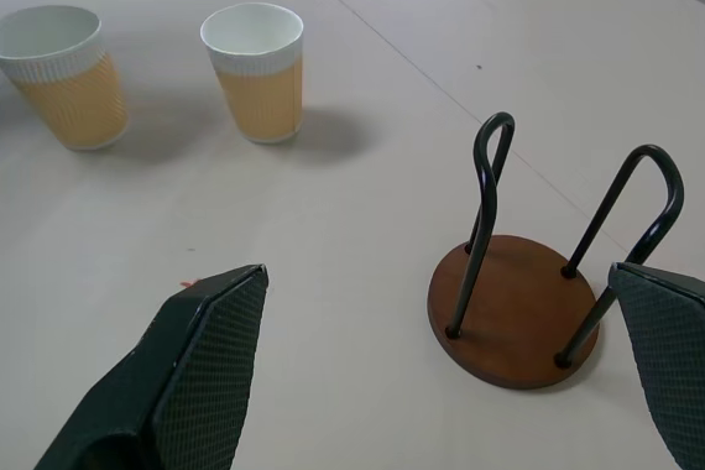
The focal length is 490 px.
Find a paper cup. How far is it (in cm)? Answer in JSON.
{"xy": [251, 40], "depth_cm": 36.7}
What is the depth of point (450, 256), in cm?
32.2
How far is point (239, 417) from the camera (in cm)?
8.4
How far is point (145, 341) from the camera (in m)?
0.069
